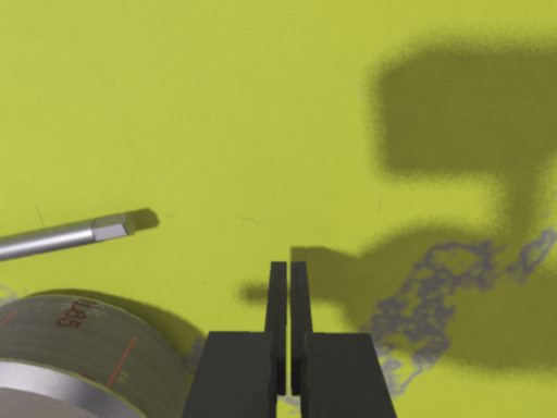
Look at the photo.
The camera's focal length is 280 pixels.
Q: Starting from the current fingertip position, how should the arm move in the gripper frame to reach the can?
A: 6.0 centimetres left, 1.9 centimetres down, 1.7 centimetres back.
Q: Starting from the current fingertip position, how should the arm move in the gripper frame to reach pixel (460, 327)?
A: 7.0 centimetres right, 3.4 centimetres down, 1.5 centimetres forward.
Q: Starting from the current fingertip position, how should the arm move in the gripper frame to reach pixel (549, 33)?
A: 6.8 centimetres right, 6.8 centimetres up, 1.6 centimetres forward.
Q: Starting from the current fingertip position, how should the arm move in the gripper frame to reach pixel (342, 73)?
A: 1.4 centimetres right, 5.8 centimetres up, 1.3 centimetres forward.
